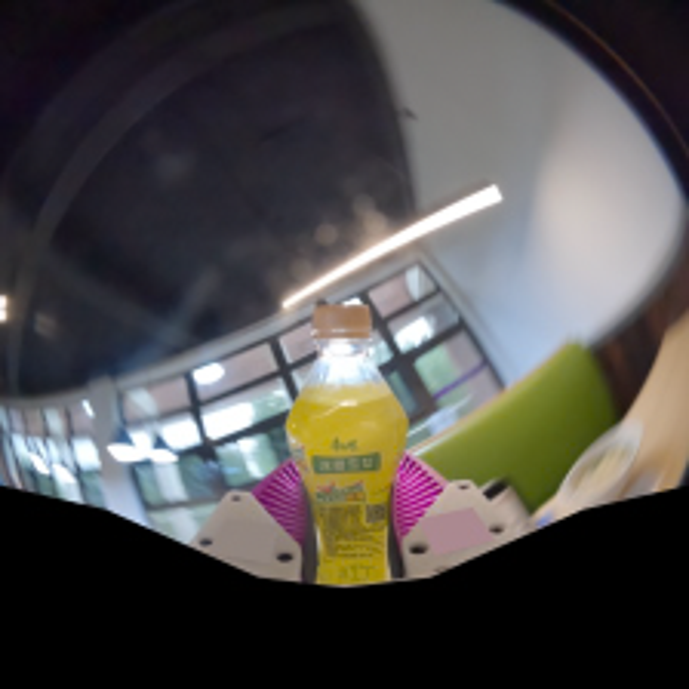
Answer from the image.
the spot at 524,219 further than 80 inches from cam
no
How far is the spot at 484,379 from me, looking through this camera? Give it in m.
Close to 2.981 meters.
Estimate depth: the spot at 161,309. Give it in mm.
Around 2518 millimeters.
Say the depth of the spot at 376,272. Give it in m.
Roughly 3.602 meters from the viewpoint.
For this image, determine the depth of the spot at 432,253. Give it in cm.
It's about 313.6 centimeters away.
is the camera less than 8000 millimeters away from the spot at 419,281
yes
